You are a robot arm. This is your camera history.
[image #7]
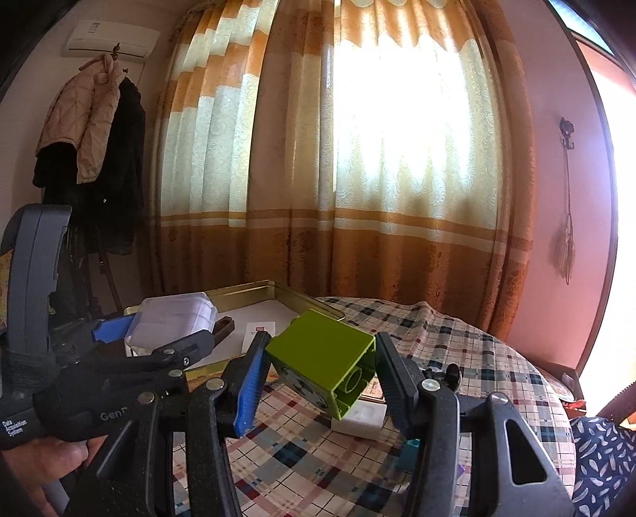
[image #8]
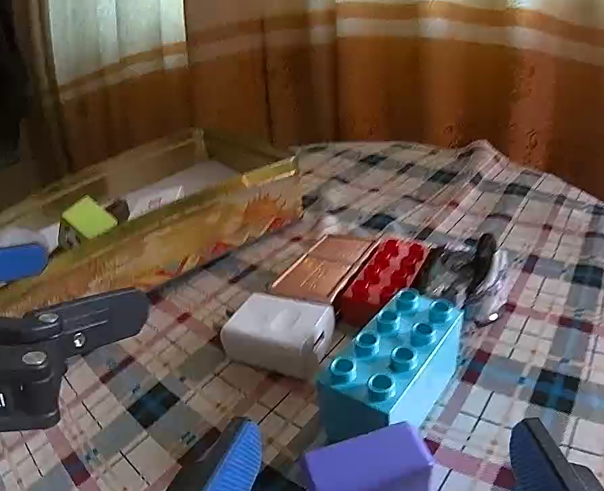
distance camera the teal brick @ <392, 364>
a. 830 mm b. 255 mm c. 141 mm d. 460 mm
c
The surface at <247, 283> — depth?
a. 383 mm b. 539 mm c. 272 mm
c
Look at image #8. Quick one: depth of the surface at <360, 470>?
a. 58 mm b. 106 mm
b
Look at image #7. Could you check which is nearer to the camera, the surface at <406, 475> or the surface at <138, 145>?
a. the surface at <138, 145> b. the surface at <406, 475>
b
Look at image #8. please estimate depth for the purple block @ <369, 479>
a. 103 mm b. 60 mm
a
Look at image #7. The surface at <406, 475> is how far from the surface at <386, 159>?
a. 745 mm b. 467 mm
a
